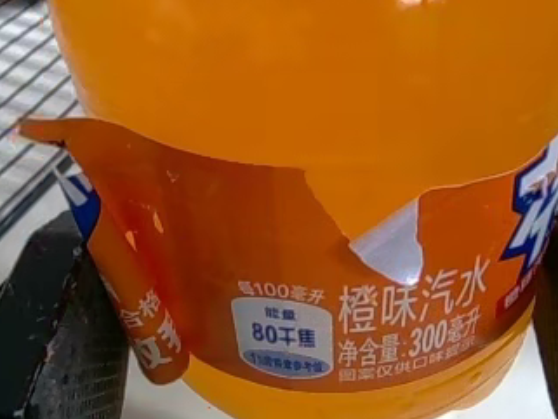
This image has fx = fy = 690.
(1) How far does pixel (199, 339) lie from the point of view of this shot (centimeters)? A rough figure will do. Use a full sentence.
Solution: The distance between the camera and pixel (199, 339) comes out to 8 centimeters.
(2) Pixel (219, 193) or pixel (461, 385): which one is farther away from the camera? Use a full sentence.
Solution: Comparing pixel (461, 385) and pixel (219, 193), the more distant object is pixel (461, 385).
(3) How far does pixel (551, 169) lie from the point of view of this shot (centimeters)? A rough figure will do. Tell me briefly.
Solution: The camera depth at pixel (551, 169) is 7 centimeters.
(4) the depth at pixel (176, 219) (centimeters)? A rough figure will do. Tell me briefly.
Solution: The distance between the lens and pixel (176, 219) is 7 centimeters.
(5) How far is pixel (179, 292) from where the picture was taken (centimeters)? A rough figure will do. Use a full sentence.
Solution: From where the picture was taken, pixel (179, 292) is about 8 centimeters away.
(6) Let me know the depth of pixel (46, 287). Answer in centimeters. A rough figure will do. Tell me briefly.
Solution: Pixel (46, 287) has a depth from the camera of 7 centimeters.
